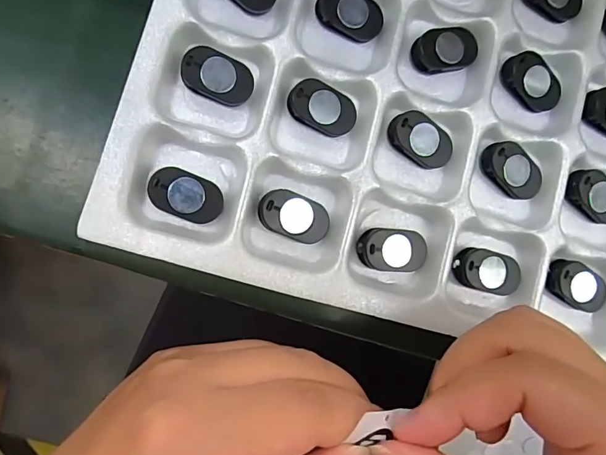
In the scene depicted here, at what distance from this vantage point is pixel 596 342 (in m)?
0.204

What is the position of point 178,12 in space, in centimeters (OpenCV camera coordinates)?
(-4.8, -8.3, 17.0)

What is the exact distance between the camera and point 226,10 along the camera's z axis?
0.185 meters

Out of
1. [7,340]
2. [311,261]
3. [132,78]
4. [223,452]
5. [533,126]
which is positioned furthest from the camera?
[7,340]

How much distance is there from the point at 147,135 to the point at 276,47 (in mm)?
61

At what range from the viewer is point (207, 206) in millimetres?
175

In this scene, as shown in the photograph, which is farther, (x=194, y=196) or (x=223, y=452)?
(x=194, y=196)

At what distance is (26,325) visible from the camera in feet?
2.876

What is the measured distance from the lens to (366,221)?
19.2 cm

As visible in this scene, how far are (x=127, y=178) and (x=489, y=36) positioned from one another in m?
0.163

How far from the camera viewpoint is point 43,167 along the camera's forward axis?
0.172 meters

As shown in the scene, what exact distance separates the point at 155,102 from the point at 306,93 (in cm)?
5.9

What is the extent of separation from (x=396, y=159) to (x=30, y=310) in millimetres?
916

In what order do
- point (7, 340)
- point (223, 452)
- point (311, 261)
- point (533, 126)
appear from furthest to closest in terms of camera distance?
point (7, 340)
point (533, 126)
point (311, 261)
point (223, 452)

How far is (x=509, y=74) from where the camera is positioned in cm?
20.1

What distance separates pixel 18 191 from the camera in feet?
0.556

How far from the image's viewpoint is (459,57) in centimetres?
19.4

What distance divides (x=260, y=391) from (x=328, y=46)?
5.55 inches

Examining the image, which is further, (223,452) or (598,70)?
(598,70)

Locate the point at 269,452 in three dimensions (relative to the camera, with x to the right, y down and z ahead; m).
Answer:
(-0.009, 0.062, 0.126)

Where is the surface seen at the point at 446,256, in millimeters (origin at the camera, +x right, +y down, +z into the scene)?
(60, 12, 190)

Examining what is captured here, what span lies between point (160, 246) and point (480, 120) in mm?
141
